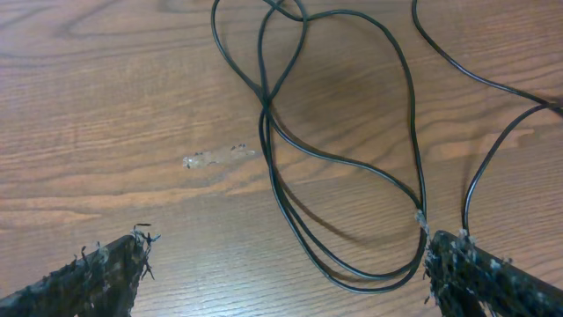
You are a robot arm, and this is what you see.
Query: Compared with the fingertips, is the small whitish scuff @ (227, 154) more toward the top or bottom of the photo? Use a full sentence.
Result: The small whitish scuff @ (227, 154) is closer to the top edge than the fingertips.
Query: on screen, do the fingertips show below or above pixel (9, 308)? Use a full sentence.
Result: The fingertips appear above pixel (9, 308) in the photo.
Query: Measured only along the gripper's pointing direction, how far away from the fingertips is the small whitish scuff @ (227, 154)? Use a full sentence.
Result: The approach-axis offset between the TCP and the small whitish scuff @ (227, 154) is 22.3 cm.
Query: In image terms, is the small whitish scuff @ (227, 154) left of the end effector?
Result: Yes
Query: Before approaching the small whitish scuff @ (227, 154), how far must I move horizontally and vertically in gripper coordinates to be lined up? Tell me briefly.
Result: You'd move 5.9 cm left and 6.0 cm down.
